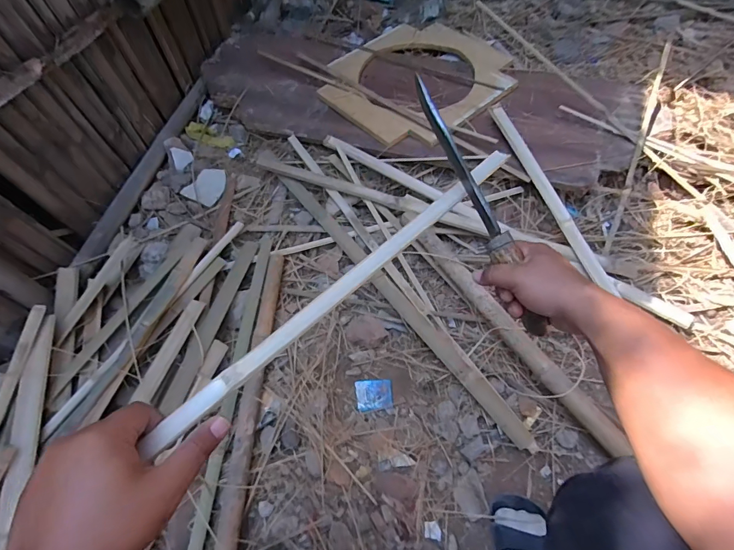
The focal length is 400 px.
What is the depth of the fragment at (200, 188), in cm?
104.9
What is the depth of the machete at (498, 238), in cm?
46.0
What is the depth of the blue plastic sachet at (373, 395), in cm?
82.0
